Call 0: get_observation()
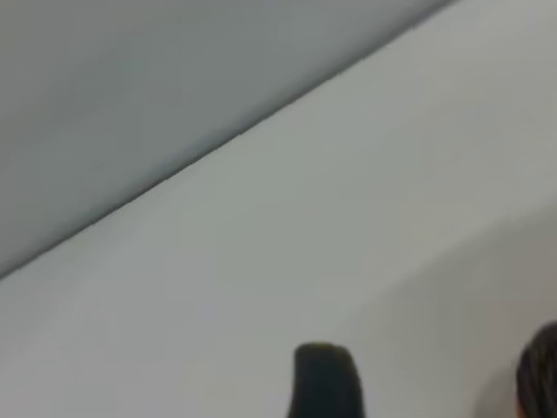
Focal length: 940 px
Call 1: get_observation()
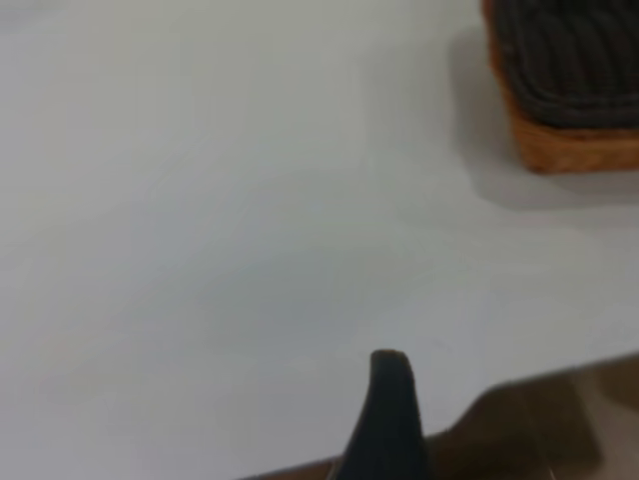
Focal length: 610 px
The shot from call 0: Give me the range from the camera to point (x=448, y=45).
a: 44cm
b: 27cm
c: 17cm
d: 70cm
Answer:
d
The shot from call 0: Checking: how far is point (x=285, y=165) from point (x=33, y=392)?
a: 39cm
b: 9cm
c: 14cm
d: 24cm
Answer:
d
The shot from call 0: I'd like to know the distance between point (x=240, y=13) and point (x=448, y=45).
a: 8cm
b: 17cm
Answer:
b
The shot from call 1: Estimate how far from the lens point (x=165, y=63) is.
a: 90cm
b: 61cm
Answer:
b
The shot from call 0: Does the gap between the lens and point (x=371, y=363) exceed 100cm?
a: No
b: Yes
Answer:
a
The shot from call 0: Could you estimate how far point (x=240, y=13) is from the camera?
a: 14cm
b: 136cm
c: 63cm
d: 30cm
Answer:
c
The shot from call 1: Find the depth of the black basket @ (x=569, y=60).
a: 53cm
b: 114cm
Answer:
a
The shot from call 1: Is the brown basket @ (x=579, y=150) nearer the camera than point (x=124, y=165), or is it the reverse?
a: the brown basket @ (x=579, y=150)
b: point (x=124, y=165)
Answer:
a
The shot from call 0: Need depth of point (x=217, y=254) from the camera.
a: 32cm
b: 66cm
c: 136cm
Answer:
b
